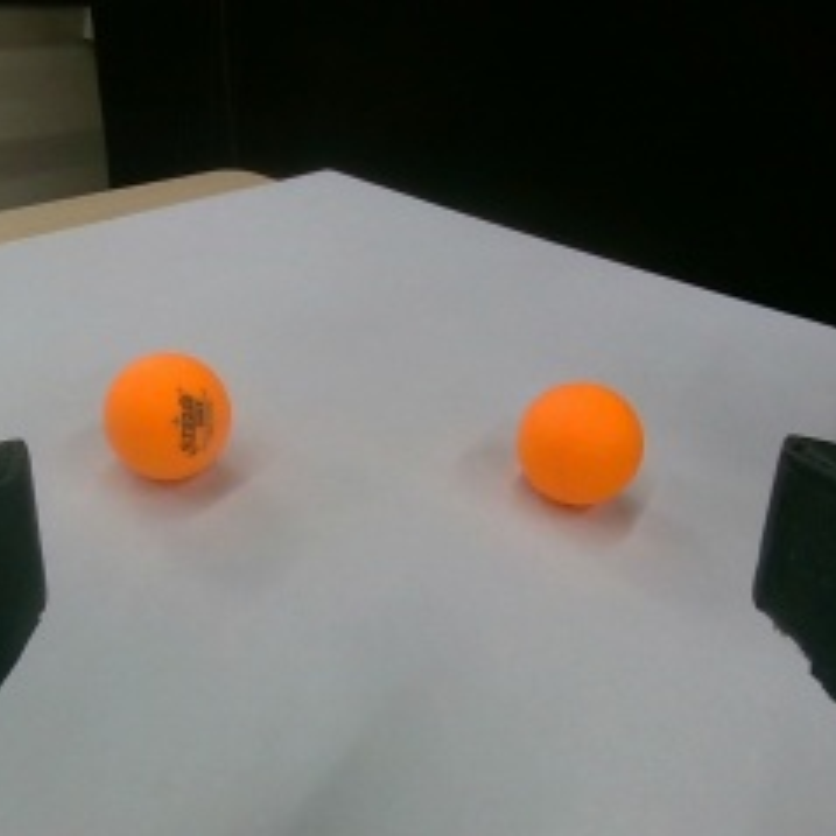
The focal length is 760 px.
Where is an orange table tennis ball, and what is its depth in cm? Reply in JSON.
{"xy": [166, 397], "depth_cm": 22.6}
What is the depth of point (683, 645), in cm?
20.9
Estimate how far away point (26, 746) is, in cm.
16.7
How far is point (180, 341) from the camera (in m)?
0.329
